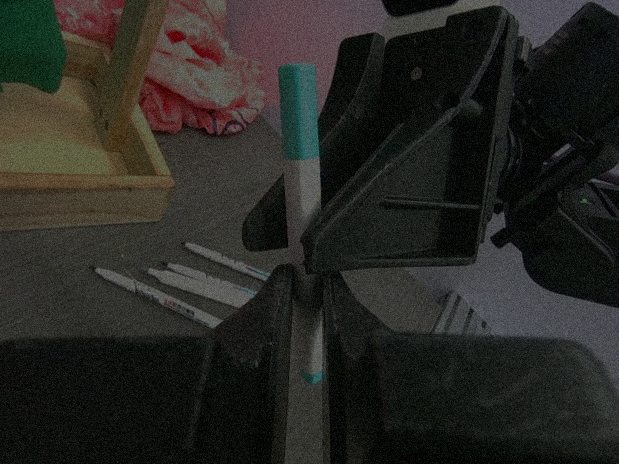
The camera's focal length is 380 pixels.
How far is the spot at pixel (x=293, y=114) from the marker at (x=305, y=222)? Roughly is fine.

~4cm

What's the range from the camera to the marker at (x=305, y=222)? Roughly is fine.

~13cm

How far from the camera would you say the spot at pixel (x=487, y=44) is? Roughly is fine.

~14cm

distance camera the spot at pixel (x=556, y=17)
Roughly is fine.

~48cm

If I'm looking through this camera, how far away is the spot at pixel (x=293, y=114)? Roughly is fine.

~12cm

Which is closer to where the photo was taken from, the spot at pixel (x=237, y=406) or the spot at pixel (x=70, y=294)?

the spot at pixel (x=237, y=406)

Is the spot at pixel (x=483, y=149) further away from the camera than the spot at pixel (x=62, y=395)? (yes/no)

yes

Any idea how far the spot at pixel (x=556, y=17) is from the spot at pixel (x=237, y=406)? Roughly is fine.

~61cm

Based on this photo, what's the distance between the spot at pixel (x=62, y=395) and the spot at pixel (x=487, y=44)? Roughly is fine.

~16cm

